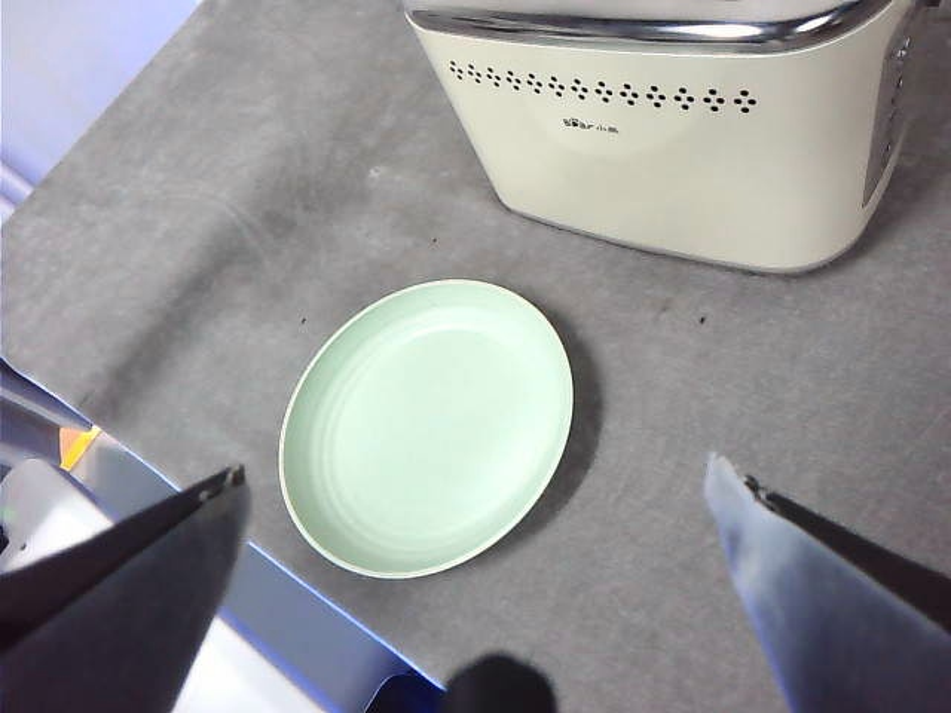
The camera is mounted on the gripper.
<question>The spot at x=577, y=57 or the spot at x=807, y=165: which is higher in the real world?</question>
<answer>The spot at x=577, y=57</answer>
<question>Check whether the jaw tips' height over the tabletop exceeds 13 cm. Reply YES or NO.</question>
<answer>YES</answer>
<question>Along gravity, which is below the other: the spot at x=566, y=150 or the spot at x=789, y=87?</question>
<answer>The spot at x=566, y=150</answer>
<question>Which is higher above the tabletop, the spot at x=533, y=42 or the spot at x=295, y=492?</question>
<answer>The spot at x=533, y=42</answer>
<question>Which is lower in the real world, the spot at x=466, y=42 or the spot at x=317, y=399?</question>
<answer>The spot at x=317, y=399</answer>
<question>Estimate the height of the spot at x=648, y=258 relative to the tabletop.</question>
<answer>Roughly 0.0 cm</answer>
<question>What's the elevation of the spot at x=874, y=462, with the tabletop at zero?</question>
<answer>Roughly 0.0 cm</answer>
